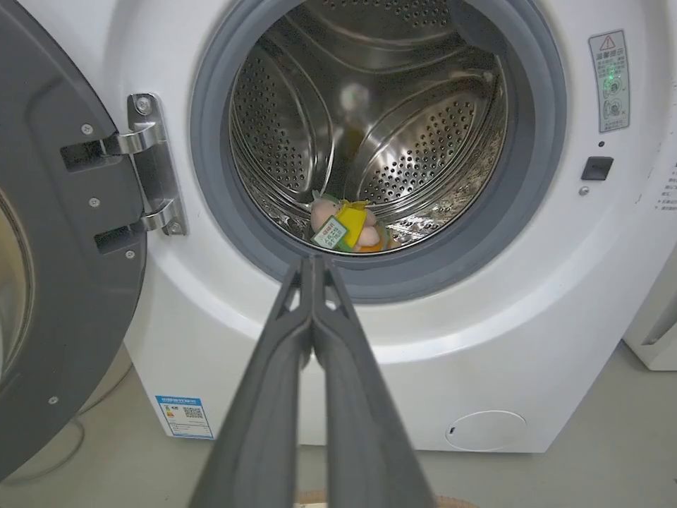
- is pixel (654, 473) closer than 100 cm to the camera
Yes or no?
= Yes.
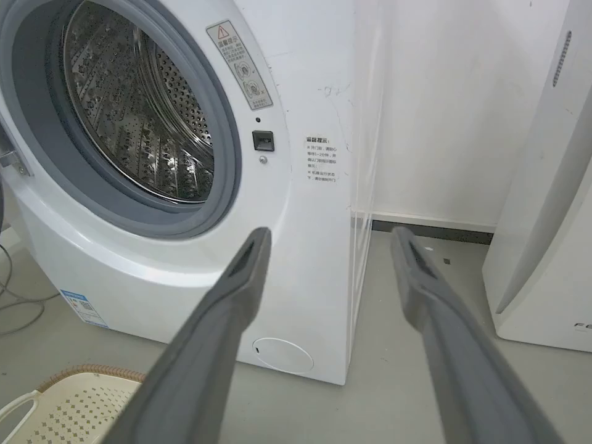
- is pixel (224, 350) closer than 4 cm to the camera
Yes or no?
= No.
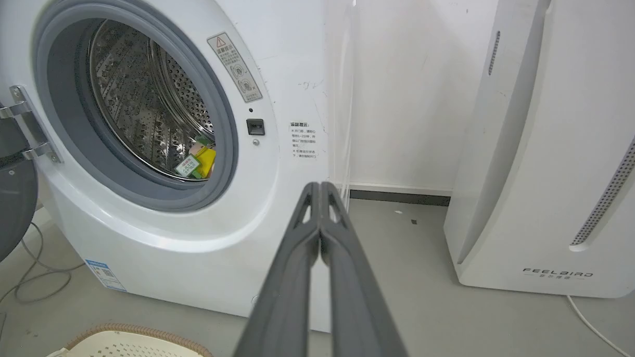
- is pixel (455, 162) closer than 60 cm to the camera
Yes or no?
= No.
